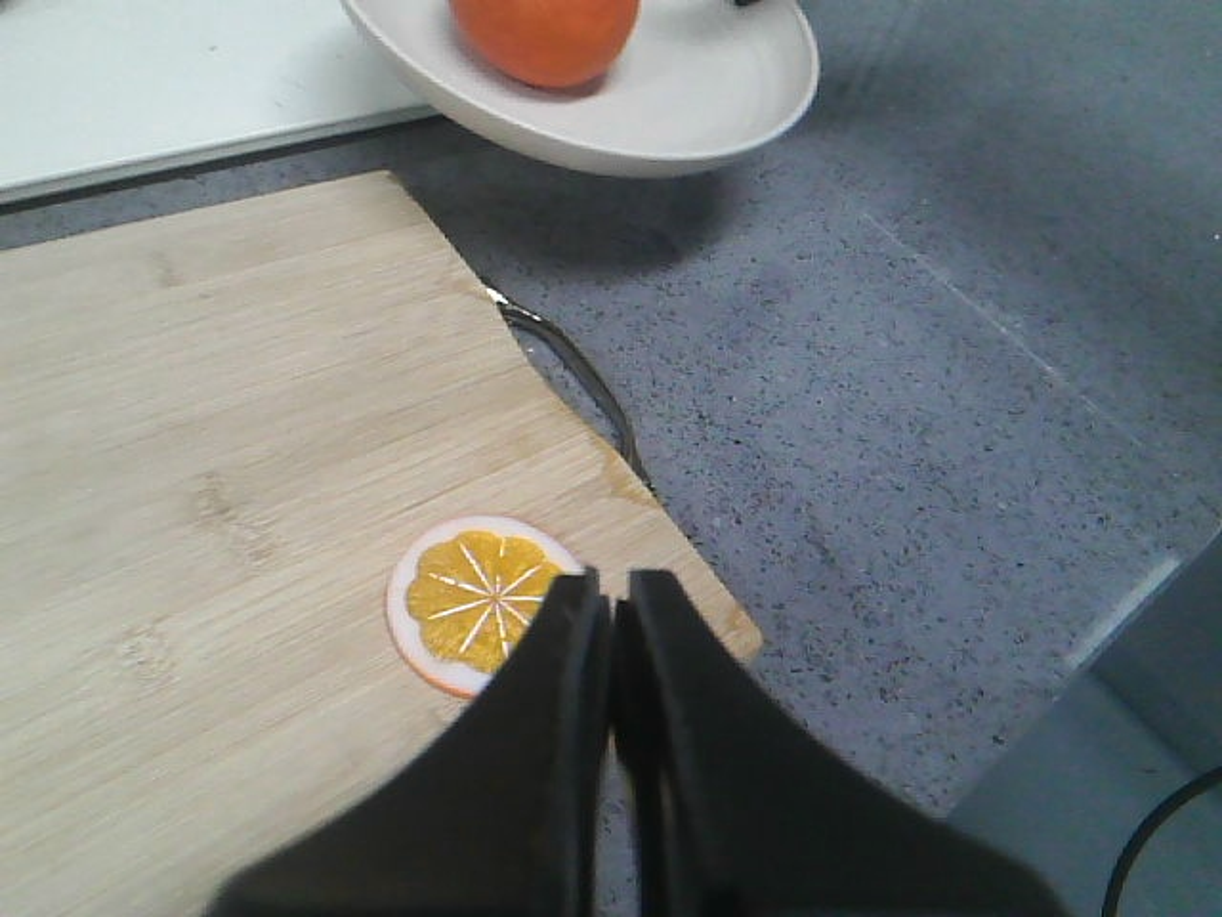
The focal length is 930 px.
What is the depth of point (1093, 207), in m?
0.524
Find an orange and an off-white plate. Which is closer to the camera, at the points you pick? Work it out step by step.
Orange: at (548, 42), depth ≈ 36.6 cm
Off-white plate: at (711, 77), depth ≈ 41.6 cm
Depths: 36.6 < 41.6
Closer to the camera: orange
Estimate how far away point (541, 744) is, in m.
0.079
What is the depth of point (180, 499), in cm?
27.0
